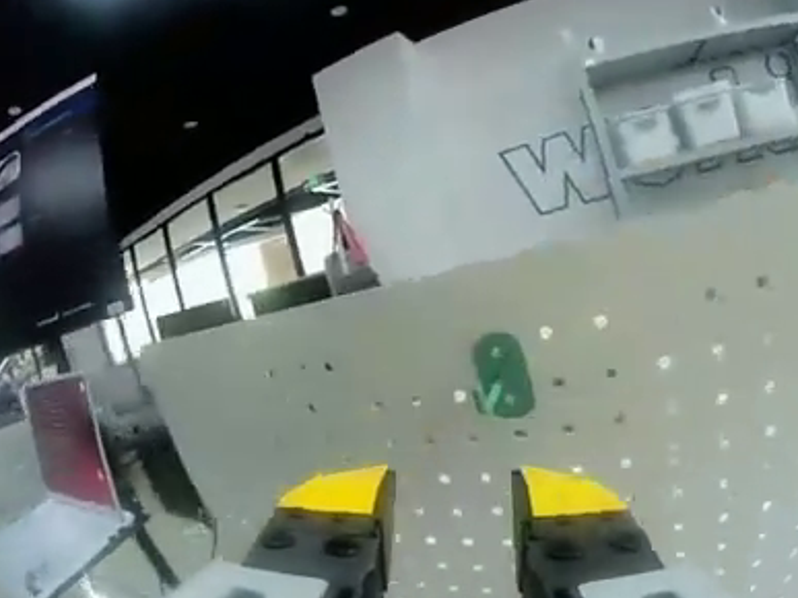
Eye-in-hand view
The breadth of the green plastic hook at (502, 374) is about 2.7 centimeters.
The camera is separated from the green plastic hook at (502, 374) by 20.7 centimeters.
